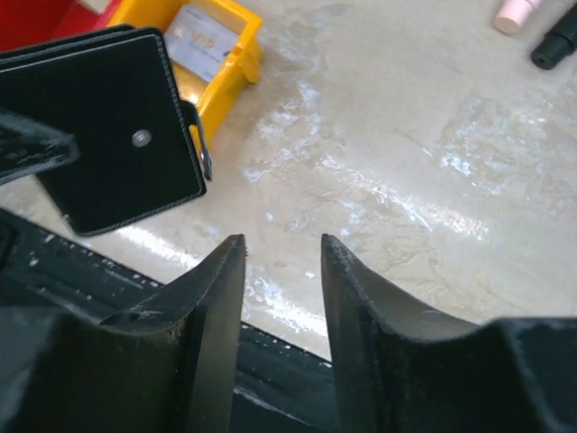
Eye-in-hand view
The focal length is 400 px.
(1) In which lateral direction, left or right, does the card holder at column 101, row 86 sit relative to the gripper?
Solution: left
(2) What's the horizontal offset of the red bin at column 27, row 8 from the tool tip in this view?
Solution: 25.8 centimetres to the left
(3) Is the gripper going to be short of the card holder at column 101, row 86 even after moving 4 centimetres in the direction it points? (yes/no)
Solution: yes
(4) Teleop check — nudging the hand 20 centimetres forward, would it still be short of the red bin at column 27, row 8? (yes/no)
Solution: yes
